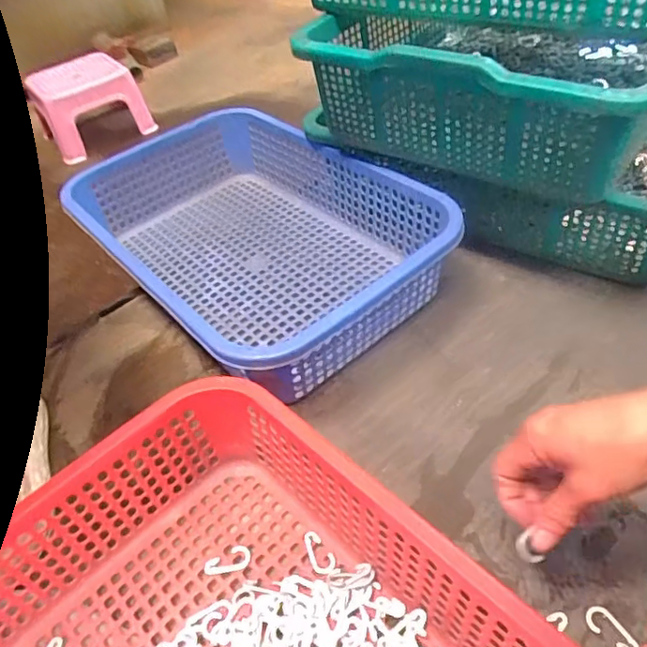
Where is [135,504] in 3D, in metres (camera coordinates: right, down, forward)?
(-0.158, 0.151, 0.468)

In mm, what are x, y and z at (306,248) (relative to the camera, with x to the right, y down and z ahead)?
(-23, -97, 728)

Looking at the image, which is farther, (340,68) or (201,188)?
(201,188)

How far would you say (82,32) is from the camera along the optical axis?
5.419ft

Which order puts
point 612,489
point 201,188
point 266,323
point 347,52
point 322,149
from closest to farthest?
point 612,489
point 347,52
point 266,323
point 322,149
point 201,188

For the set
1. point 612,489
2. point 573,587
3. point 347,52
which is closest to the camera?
point 612,489

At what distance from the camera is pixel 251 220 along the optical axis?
790 millimetres

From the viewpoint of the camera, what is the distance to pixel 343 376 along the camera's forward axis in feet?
1.901

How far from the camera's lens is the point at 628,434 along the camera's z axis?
0.985 ft

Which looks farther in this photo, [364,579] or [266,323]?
[266,323]

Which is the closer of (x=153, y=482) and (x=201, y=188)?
(x=153, y=482)

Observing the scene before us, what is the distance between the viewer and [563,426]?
0.328m

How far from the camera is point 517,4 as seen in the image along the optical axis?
1.676 feet

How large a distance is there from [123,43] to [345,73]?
1.244 meters

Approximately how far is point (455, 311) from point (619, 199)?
7.66 inches

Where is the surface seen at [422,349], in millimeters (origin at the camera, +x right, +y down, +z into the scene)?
(105, 27, 594)

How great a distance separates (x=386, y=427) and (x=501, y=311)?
0.197 meters

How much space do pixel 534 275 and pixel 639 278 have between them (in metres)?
0.109

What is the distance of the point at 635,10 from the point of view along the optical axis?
1.518 ft

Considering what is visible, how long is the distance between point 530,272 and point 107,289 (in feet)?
2.135

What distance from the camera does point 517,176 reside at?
55.0 cm

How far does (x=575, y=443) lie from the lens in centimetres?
31.8

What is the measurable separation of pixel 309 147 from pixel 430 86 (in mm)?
235
